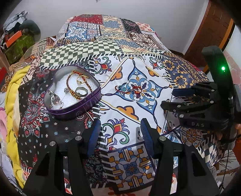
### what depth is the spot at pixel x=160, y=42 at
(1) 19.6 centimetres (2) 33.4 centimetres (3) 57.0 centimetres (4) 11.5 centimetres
3

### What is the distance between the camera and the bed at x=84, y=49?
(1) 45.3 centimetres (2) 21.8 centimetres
2

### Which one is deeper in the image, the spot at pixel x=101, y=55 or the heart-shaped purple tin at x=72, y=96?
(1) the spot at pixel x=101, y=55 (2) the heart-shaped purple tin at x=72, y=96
1

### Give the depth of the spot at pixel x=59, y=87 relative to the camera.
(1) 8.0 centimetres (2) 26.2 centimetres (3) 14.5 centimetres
3

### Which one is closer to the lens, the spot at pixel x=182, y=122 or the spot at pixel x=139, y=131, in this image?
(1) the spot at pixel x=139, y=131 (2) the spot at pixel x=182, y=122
2

